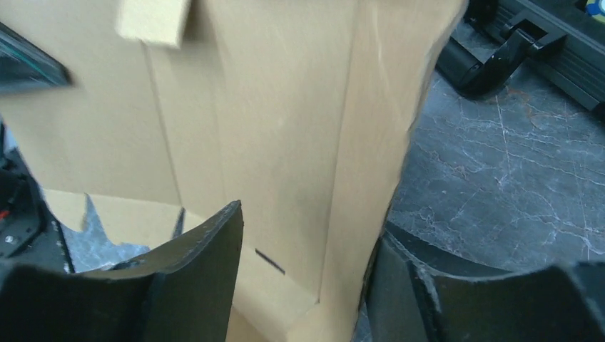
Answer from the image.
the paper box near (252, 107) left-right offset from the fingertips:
Left: 0.9 in
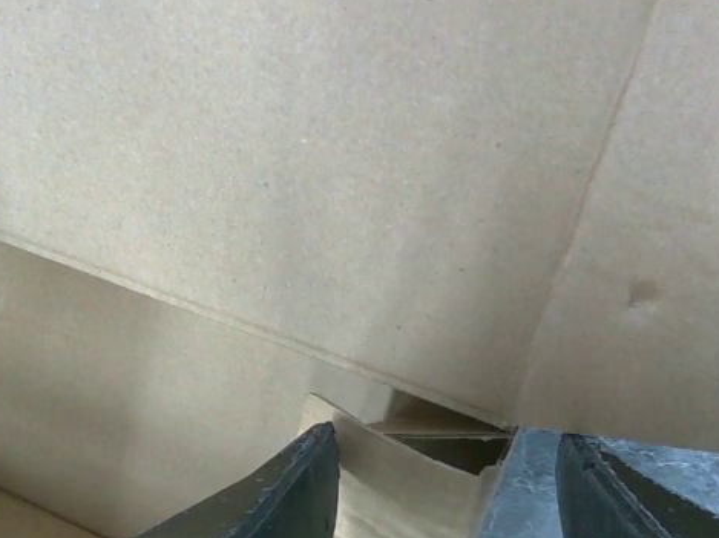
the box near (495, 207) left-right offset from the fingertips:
Right: 0.4 in
